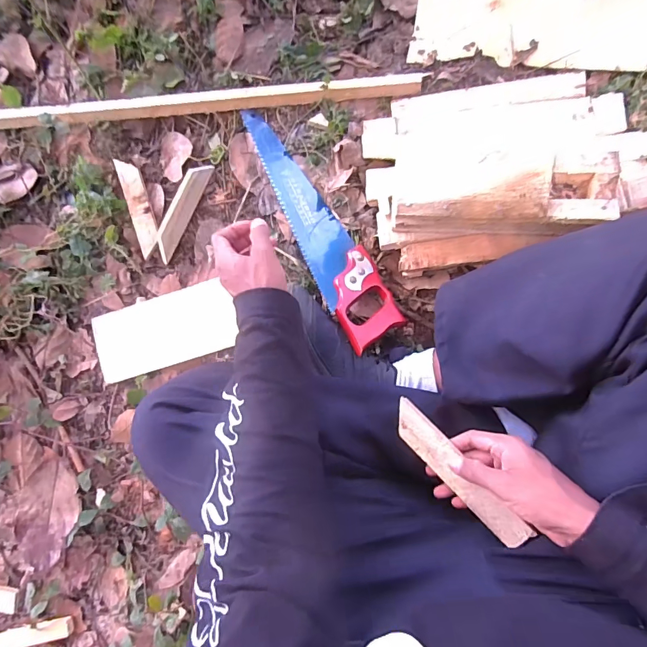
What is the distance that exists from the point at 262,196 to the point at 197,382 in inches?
12.91

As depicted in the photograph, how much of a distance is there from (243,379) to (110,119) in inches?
21.85

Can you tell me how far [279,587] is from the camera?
322 millimetres

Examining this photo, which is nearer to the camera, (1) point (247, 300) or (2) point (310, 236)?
(1) point (247, 300)

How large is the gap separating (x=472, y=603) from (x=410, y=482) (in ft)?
0.418

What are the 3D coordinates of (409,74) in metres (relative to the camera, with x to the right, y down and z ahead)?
(0.129, -0.374, 0.616)

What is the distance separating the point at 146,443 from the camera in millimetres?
415

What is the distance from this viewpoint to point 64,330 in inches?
26.80

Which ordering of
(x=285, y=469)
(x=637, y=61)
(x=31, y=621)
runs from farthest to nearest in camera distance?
(x=31, y=621), (x=637, y=61), (x=285, y=469)

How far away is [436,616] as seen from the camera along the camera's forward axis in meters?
0.339

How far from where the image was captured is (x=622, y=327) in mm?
380

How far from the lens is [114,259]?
67.3 centimetres

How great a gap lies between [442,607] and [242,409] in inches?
9.53

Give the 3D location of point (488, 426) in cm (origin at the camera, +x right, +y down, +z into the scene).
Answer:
(19.2, 12.0, 47.6)

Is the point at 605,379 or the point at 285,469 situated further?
the point at 605,379

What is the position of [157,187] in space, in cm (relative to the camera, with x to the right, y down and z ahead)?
(-26.9, -22.1, 66.6)

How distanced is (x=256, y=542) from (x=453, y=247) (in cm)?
43.9

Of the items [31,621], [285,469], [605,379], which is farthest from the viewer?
[31,621]

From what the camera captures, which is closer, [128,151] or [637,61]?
[637,61]

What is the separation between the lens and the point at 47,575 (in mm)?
653

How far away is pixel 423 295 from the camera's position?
60.4cm

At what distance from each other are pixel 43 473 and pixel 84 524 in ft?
0.342

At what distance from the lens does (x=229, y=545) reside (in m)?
0.351
